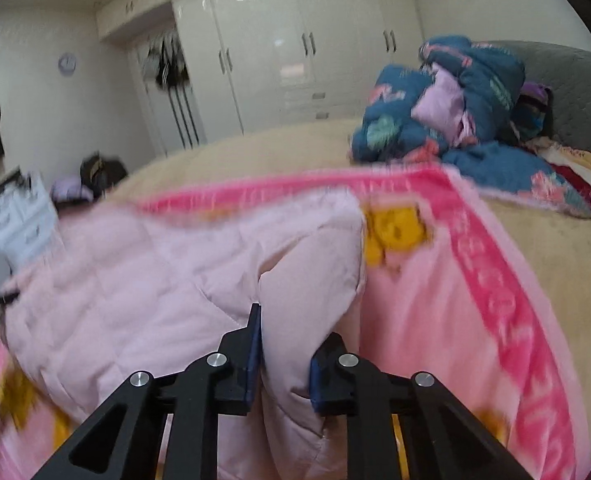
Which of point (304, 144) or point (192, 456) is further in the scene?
point (304, 144)

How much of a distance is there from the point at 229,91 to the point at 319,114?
91.5 centimetres

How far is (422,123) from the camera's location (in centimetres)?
59.1

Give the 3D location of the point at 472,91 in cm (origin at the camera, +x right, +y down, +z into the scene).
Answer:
(53.5, -44.6, 51.5)

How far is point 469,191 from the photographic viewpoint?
41.8 centimetres

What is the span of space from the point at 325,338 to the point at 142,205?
0.69 meters

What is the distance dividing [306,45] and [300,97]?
550mm

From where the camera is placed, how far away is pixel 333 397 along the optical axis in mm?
64

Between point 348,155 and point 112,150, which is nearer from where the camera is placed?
point 348,155

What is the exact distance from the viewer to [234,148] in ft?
3.75

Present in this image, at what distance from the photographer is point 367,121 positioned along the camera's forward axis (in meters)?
0.65

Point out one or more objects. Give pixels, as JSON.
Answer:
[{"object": "grey headboard", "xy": [563, 85]}]

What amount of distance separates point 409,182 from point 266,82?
2122 millimetres

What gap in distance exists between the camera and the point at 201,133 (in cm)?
285.9

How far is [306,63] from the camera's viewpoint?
194.3 cm

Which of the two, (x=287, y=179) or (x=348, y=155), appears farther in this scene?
(x=348, y=155)

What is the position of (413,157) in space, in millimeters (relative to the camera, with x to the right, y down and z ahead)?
(299, -209, 566)

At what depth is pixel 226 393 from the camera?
63 mm
